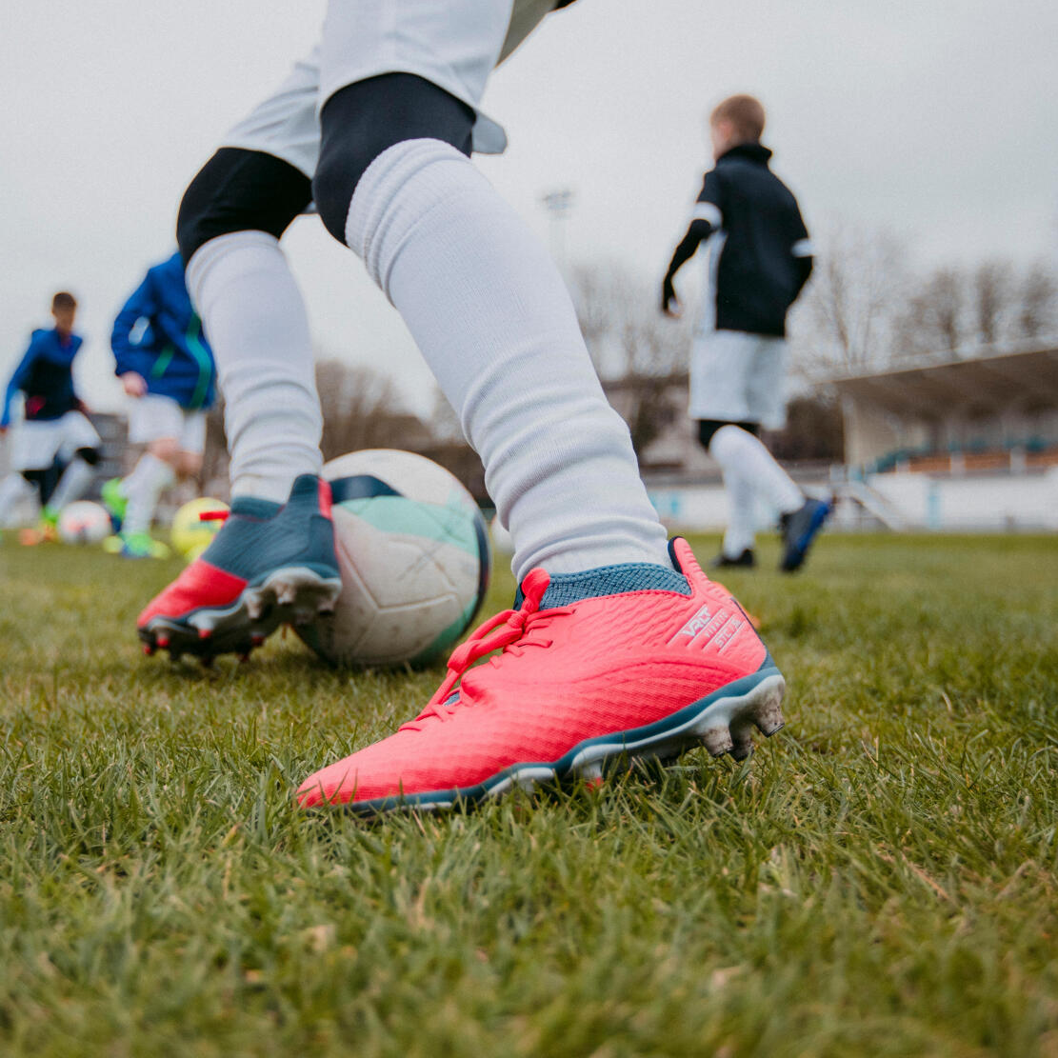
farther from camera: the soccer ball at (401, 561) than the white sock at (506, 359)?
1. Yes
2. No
1
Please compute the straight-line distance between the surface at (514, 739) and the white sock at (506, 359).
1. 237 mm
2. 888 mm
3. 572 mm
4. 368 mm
1
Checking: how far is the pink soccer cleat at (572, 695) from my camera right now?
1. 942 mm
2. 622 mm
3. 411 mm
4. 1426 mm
2
